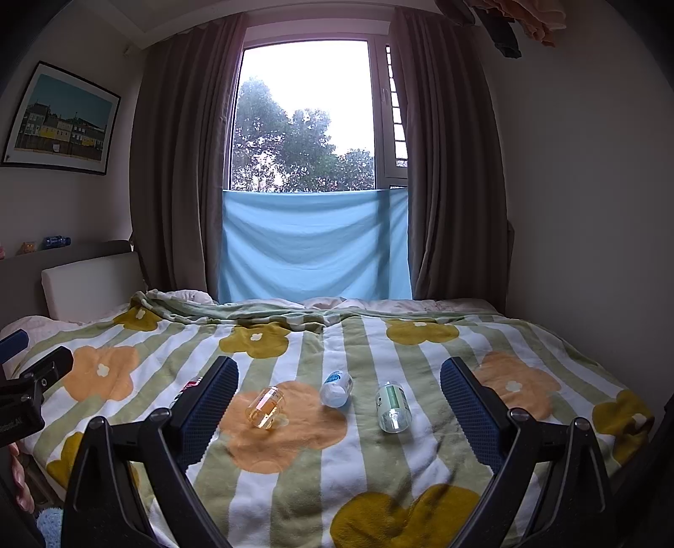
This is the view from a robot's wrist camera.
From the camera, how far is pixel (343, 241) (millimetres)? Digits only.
1399
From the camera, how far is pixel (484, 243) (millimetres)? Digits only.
1215
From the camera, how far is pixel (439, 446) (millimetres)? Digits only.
382
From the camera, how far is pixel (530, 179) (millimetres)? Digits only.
913
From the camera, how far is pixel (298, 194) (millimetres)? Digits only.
1348
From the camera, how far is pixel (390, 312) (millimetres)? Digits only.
1079
